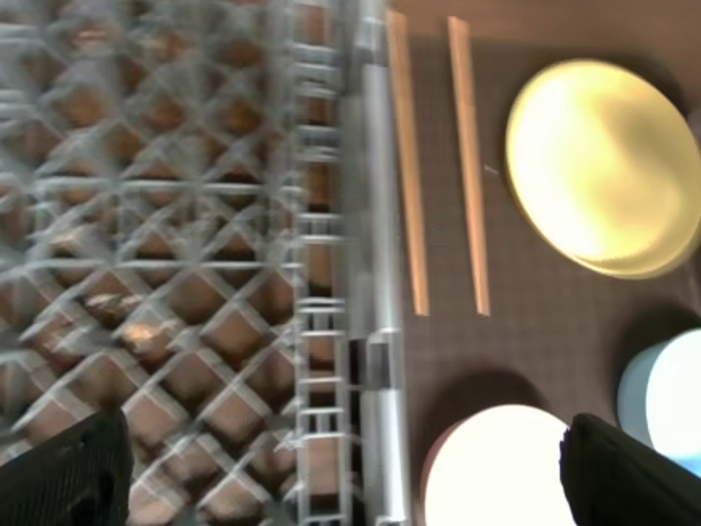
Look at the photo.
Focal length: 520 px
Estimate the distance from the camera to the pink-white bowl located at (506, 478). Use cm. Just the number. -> 36.9
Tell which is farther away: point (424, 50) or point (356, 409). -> point (424, 50)
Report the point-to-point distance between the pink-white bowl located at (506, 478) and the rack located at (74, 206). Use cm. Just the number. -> 34.8
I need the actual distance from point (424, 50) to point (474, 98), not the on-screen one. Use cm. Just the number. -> 5.7
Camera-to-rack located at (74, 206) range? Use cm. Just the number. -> 33.9
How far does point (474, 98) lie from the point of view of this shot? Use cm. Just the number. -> 43.1
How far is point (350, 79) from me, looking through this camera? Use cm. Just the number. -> 34.4
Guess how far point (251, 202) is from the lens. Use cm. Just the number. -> 36.3
